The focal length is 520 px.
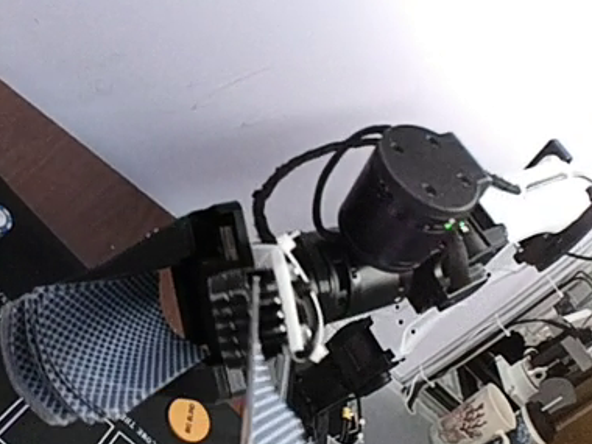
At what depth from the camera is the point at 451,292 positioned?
1.047 feet

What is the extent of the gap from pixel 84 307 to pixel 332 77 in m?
0.567

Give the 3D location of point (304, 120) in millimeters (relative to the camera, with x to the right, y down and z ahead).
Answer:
(13, -143, 737)

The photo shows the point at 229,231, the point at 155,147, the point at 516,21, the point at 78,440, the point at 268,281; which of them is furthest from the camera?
the point at 155,147

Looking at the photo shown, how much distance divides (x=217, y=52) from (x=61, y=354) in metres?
0.588

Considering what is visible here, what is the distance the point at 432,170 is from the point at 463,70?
19.87 inches

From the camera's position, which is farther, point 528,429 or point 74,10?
point 528,429

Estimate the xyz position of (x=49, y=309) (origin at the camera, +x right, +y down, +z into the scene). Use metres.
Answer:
(-0.102, 0.035, 0.198)

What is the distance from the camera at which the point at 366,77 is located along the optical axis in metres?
0.706

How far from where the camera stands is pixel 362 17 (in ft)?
2.202

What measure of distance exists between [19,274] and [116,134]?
1.143ft

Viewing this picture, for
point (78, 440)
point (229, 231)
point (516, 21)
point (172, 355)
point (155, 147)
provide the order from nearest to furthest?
point (172, 355) < point (229, 231) < point (78, 440) < point (516, 21) < point (155, 147)

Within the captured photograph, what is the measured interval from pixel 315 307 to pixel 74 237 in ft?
1.291

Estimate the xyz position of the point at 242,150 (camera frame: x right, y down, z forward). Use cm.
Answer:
(-7.7, -10.5, 76.0)

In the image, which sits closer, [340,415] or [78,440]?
[78,440]

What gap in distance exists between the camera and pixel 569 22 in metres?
0.644

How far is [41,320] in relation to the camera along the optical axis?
192mm

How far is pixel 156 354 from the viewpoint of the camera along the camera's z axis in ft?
0.766

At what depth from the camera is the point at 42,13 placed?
0.684 metres

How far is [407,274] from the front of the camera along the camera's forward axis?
0.308 metres

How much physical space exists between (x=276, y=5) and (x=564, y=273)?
2.016 feet

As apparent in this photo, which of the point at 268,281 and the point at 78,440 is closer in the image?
the point at 268,281

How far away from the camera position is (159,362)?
23.1 centimetres
